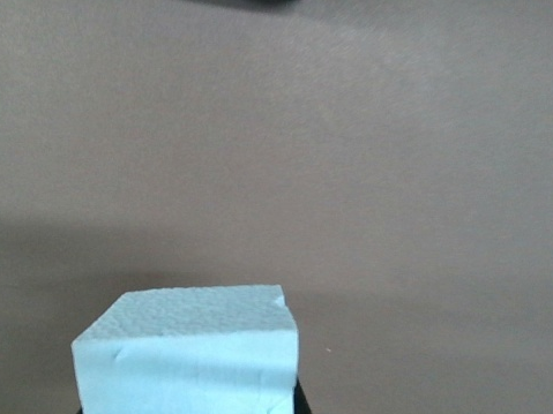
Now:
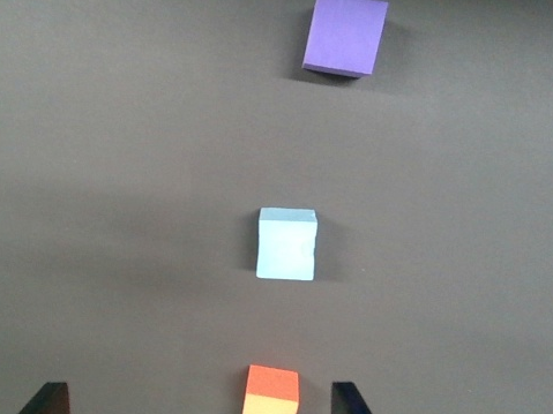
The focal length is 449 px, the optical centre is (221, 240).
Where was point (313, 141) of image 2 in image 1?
[227, 117]
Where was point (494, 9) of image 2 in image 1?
out of view
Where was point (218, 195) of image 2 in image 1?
[55, 227]
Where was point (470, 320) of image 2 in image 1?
out of view
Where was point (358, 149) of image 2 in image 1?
[310, 129]
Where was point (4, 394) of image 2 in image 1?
out of view
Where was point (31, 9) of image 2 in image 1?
out of view
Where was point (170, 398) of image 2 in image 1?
out of view
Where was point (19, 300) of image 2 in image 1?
out of view
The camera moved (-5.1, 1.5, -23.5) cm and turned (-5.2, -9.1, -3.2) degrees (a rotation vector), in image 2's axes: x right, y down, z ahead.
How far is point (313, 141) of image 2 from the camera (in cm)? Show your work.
Same point in image 1: (227, 117)
Lens distortion: small
Corrected for the turn = (227, 117) rotated by (5.2, 9.1, 3.2) degrees = (309, 72)
Parallax in y = 72 - 141 = -69 px
Pixels from centre = 72 - 240 = -168 px
Depth = (focal length × move down - pixels from centre × move ahead) / parallax = (449 × 1.5 - (-168) × (-23.5)) / (-69) = (673.5 - 3948) / (-69) = -3274.5 / (-69) = 47.5 cm
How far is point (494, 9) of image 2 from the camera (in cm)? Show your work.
Same point in image 1: out of view, so can't triangulate
Estimated depth ≈ 42.0 cm
